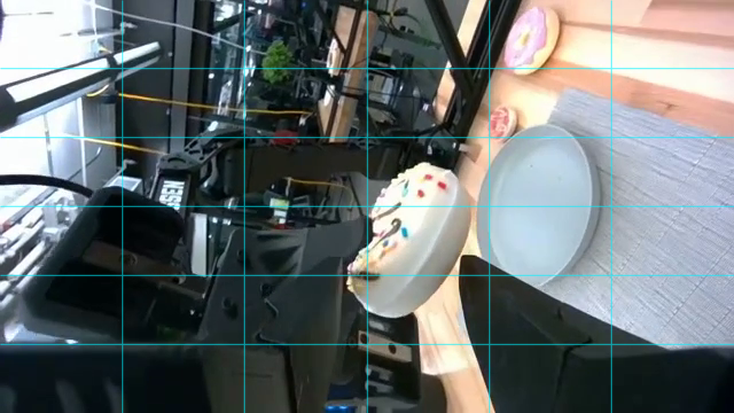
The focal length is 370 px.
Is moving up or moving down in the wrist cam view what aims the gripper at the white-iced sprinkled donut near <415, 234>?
Up
